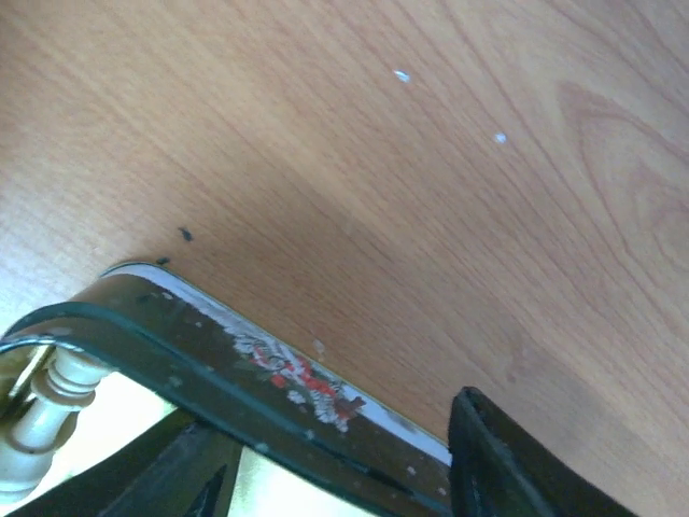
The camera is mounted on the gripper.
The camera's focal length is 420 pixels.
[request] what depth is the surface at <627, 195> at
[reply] Approximately 13.8 centimetres
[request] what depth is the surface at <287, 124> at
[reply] Approximately 11.6 centimetres
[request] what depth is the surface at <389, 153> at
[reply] Approximately 12.2 centimetres
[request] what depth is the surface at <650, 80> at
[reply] Approximately 13.1 centimetres
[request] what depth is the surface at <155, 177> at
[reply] Approximately 11.3 centimetres
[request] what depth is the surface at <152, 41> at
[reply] Approximately 10.6 centimetres
